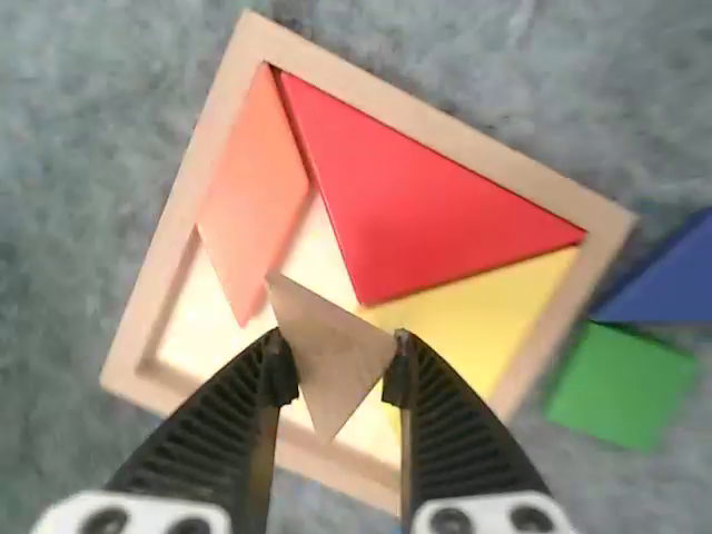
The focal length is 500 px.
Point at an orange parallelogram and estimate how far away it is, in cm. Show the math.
Position in the image: (250, 199)
Endpoints: (213, 178), (301, 216)
Size in the image = sqrt((301 - 213)**2 + (216 - 178)**2) = 96 px
True size ~ 2.8 cm
Distance from the camera = focal length * true size / size in the image = 500 * 2.8 / 96 = 14.6 cm
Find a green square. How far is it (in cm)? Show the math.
Position in the image: (617, 384)
Endpoints: (563, 361), (673, 412)
Size in the image = sqrt((673 - 563)**2 + (412 - 361)**2) = 121 px
True size ~ 3.7 cm
Distance from the camera = focal length * true size / size in the image = 500 * 3.7 / 121 = 15.3 cm
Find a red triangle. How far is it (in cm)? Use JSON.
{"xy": [412, 213], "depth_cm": 14.3}
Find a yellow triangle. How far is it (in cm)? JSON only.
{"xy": [490, 323], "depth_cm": 15.1}
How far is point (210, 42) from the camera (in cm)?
14.4
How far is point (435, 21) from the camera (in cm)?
14.0
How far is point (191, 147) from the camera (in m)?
0.14
